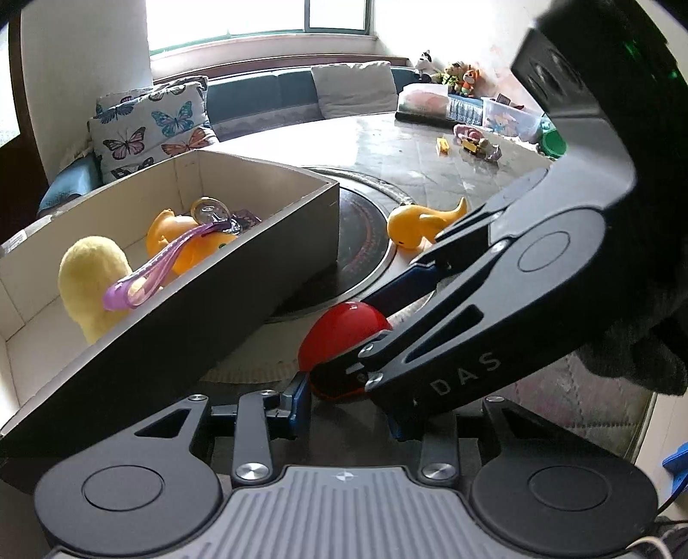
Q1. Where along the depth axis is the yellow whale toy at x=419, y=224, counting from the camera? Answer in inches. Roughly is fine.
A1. 10 in

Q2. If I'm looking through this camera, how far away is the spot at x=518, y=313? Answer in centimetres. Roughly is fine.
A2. 7 cm

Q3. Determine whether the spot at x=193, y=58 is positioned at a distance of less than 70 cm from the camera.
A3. no

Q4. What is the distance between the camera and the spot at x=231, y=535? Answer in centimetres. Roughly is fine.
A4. 4 cm

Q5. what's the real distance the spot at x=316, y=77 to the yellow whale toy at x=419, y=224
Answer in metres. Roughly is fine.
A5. 1.96 m

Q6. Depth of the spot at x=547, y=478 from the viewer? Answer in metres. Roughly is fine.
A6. 0.05 m

